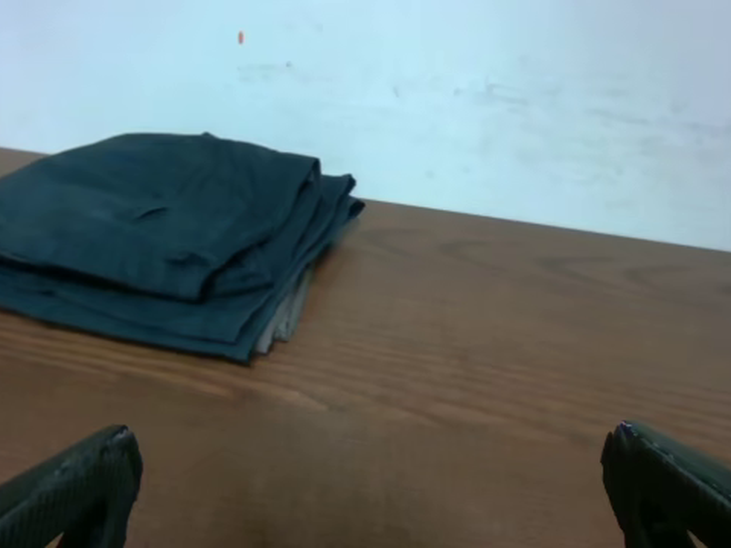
Question: Could you check if the pale wall at (523,92) is closer to the camera than 40 centimeters? Answer yes or no.
Answer: No

Question: What's the range from the camera to the point at (654,480) (cm)?
Answer: About 7.9 centimeters

Question: Need depth of the point at (491,156) from the camera. Answer in cm.
Answer: About 56.5 centimeters

Question: What depth would a depth sensor at the camera report for the point at (416,349) (cm)?
Answer: About 38.1 centimeters

Question: Compute the depth of the point at (255,256) in camera coordinates. Answer in cm.
Answer: About 39.6 centimeters

Question: How far does the point at (334,472) sit from the pale wall at (523,92) (cm)?
Answer: About 43.5 centimeters

Question: Could you estimate how far the point at (168,168) is from the camera (cm)?
Answer: About 47.8 centimeters

Question: Please tell me the depth of the point at (11,506) as seen from the camera. Answer in cm.
Answer: About 6.4 centimeters

